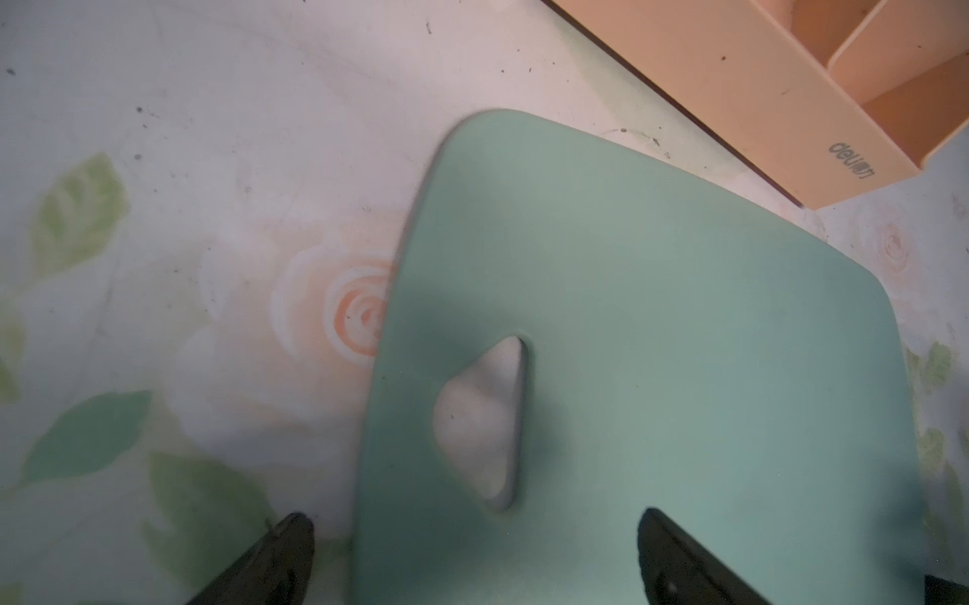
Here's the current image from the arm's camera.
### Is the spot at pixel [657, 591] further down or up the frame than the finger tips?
Down.

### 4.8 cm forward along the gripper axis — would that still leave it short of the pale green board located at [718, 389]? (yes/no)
Yes.

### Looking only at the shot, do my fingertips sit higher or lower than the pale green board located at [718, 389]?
Lower.

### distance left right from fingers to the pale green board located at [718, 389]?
Right by 11.6 cm.

